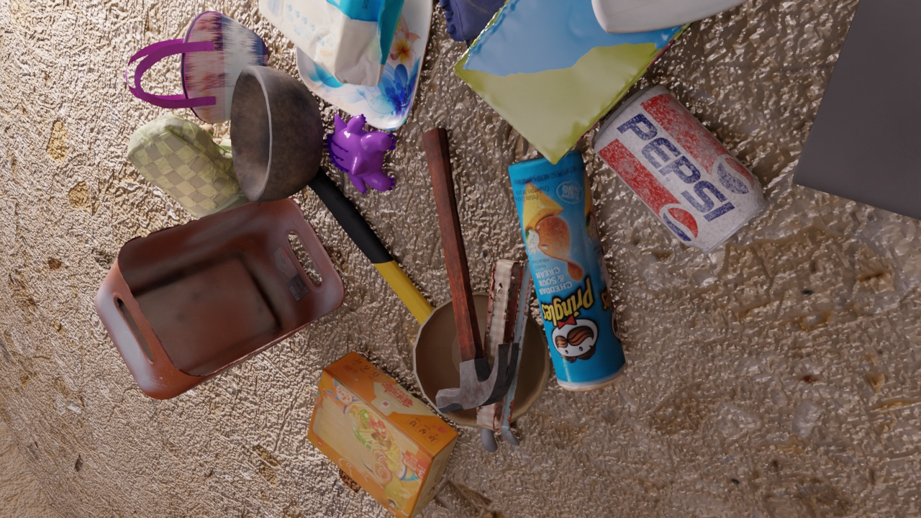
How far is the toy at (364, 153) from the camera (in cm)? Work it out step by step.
Edge pixels: (361, 114), (361, 193)
True span across the view ≈ 9.3 cm
Span in the image = 193 − 114 = 79 px
Focal length ≈ 660 px
Distance = focal length × true span ÷ span in the image = 660 × 9.3 ÷ 79 = 77.7 cm
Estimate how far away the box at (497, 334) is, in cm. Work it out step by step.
Edge pixels: (514, 261), (494, 431)
True span across the view ≈ 18.1 cm
Span in the image = √((514 − 494)² + (431 − 261)²) = 171 px
Distance = focal length × true span ÷ span in the image = 660 × 18.1 ÷ 171 = 69.9 cm
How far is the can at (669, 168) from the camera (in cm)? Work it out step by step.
Edge pixels: (619, 105), (738, 229)
True span across the view ≈ 14.4 cm
Span in the image = √((738 − 619)² + (229 − 105)²) = 172 px
Distance = focal length × true span ÷ span in the image = 660 × 14.4 ÷ 172 = 55.3 cm
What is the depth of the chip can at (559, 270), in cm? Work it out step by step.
Edge pixels: (544, 158), (594, 389)
True span across the view ≈ 23.3 cm
Span in the image = √((594 − 544)² + (389 − 158)²) = 236 px
Distance = focal length × true span ÷ span in the image = 660 × 23.3 ÷ 236 = 65.2 cm
